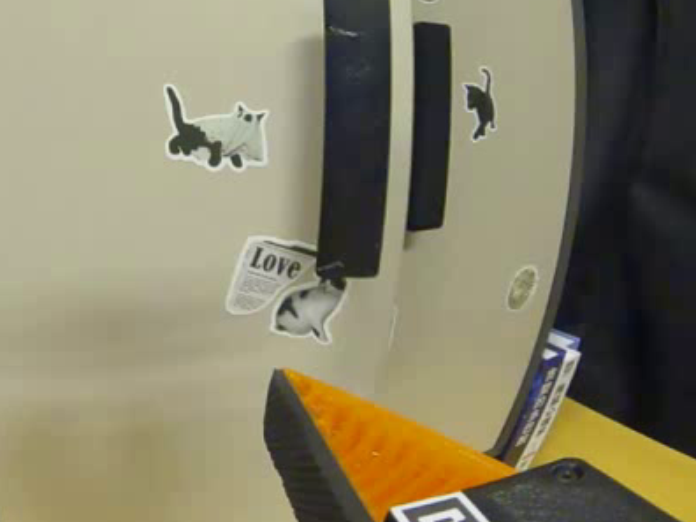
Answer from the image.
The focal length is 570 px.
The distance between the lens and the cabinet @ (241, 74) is 243 mm.
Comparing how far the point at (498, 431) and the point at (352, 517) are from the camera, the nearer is the point at (352, 517).
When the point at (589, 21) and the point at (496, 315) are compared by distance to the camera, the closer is the point at (496, 315).
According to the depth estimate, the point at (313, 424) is 135 mm from the camera.
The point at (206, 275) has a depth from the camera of 276 mm.
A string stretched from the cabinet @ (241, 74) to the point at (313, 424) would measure 184 mm.
